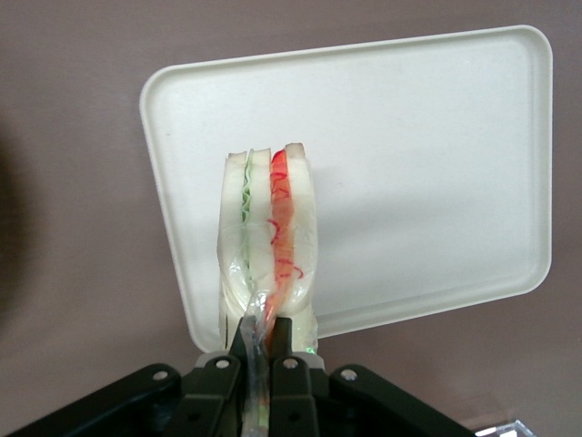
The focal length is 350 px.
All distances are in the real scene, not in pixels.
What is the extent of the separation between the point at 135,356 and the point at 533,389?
0.45 metres

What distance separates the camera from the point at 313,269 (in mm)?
164

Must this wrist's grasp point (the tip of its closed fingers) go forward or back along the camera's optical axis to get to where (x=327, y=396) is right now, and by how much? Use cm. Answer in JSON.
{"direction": "back", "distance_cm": 5.6}

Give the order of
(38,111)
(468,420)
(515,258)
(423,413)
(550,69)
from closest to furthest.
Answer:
(423,413), (38,111), (550,69), (515,258), (468,420)

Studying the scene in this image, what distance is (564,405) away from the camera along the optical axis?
1.390ft

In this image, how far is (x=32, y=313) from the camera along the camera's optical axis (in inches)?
12.46

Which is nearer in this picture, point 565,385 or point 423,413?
point 423,413

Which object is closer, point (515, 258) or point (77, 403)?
point (77, 403)

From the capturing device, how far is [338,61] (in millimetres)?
313

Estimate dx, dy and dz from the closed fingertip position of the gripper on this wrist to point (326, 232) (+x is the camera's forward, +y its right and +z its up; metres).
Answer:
(0.177, 0.043, 0.043)

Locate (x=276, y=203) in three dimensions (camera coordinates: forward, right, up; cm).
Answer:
(17.5, -0.8, 1.0)

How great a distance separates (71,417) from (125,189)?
0.817ft

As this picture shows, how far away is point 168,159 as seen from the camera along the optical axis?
30.7 cm

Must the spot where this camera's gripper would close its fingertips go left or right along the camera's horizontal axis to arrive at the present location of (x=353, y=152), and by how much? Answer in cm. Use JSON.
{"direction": "right", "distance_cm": 6.8}

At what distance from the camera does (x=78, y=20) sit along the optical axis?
28.1 centimetres

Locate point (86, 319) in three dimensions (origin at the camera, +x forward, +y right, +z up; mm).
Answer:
(324, -191, -89)

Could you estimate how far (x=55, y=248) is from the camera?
30.9 centimetres

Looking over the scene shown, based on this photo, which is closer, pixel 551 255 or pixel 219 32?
pixel 219 32

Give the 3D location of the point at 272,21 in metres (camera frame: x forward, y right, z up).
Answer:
(0.301, -0.018, 0.173)

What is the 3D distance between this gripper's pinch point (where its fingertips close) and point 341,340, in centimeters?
22.2

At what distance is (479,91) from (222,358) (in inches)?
13.53

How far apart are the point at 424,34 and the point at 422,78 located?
39 millimetres

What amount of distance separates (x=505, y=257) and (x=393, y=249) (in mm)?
128

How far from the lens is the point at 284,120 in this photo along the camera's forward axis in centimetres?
31.5

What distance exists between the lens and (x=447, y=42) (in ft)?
1.06

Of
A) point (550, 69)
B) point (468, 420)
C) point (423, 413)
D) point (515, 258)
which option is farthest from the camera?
point (468, 420)

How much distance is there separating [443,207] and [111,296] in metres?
0.33
